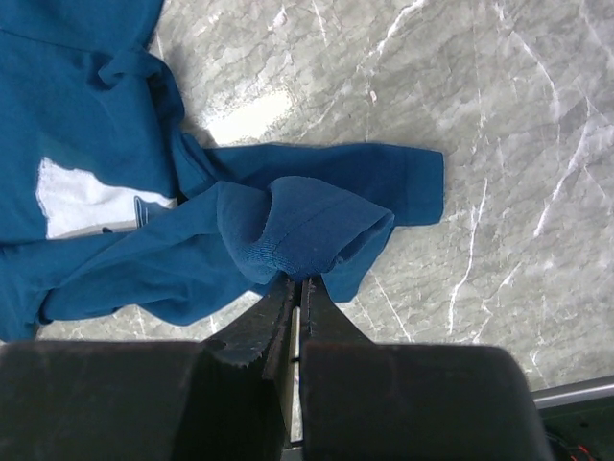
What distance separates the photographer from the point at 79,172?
318 mm

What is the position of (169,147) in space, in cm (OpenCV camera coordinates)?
(-10.8, -6.0, 27.9)

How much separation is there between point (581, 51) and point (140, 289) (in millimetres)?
378

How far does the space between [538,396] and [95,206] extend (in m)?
0.422

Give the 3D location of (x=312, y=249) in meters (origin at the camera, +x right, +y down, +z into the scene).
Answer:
(-0.001, 0.008, 0.143)

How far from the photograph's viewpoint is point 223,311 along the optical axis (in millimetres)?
352

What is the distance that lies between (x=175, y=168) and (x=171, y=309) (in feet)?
0.430

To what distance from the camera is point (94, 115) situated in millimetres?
294

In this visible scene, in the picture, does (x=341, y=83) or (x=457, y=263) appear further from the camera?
(x=457, y=263)

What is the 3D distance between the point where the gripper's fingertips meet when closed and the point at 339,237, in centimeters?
2.1

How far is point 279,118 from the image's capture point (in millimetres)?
282

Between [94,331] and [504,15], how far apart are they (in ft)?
1.487

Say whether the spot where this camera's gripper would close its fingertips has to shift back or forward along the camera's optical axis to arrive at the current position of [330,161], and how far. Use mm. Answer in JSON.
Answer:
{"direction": "forward", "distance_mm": 128}

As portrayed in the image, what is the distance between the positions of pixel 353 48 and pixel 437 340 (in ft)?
0.789

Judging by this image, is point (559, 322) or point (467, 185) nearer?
point (467, 185)

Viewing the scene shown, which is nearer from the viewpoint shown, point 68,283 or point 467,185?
point 467,185

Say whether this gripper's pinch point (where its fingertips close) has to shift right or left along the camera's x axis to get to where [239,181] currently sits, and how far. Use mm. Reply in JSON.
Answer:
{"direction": "left", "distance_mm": 54}

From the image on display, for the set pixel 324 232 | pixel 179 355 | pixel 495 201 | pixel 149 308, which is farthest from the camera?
pixel 149 308

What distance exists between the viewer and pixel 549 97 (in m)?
0.245

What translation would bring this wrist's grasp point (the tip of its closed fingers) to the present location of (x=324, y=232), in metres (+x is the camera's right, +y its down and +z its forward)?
(0.009, -0.017, 0.003)

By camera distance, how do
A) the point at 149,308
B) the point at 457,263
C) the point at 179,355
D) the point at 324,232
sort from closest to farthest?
the point at 179,355, the point at 324,232, the point at 457,263, the point at 149,308

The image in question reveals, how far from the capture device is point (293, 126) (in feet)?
0.926

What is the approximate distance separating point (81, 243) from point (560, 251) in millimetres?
394

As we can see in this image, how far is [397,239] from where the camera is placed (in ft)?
0.974

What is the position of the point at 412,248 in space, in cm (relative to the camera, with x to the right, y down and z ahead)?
(7.7, 1.5, 29.7)

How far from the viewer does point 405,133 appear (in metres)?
0.269

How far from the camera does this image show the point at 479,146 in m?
0.263
